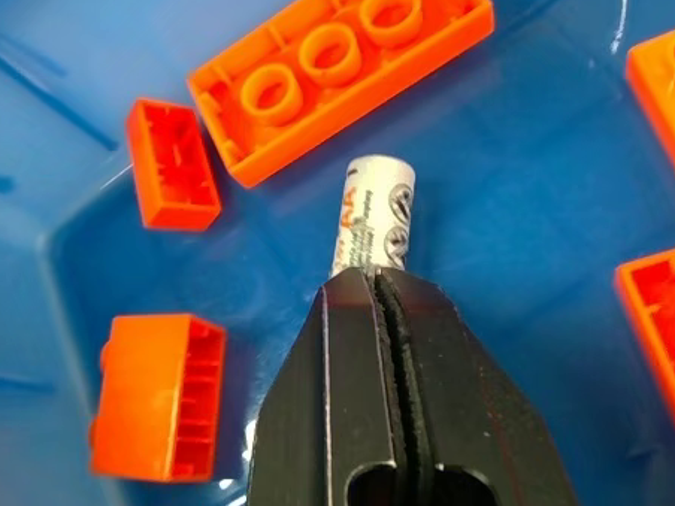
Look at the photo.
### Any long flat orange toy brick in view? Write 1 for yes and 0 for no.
1

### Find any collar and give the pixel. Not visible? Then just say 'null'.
null

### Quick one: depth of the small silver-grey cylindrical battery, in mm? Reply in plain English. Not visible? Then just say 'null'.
Around 112 mm.

